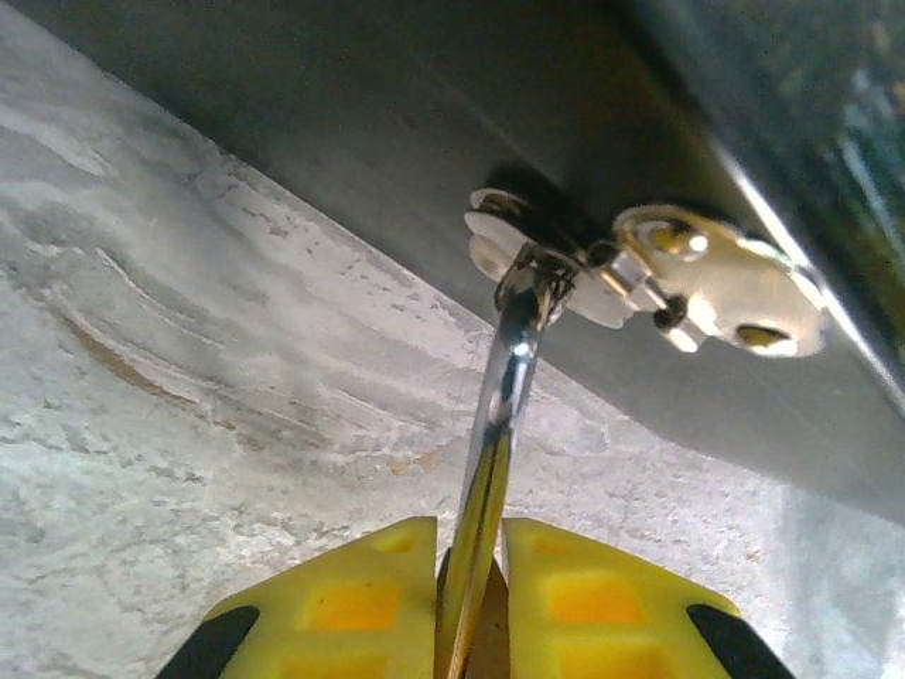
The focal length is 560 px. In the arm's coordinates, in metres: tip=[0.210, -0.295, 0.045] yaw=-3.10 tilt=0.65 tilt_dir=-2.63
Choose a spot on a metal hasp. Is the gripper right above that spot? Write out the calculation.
Metal hasp: at (535, 286)
Where the gripper would land: (384, 483)
Gap right in the image ≈ -0.003 m
Gap up in the image ≈ 0.045 m
Image right, in the arm's axes = (cos(yaw), sin(yaw)) = (cos(-3.10), sin(-3.10)) = (-0.999, -0.042)
Image up, in the arm's axes = (-sin(yaw), cos(yaw)) = (0.042, -0.999)
Move = gap right × image right + gap up × image up = -0.003 × (-0.999, -0.042) + 0.045 × (0.042, -0.999) = (0.005, -0.045) m
Target = tip + move = (0.210, -0.295) + (0.005, -0.045) = (0.215, -0.340) m
Length of the move = √(0.005² + (-0.045)²) = 0.045 m
Lined up (within 0.02 m)? 0.045 ≥ 0.02, so no
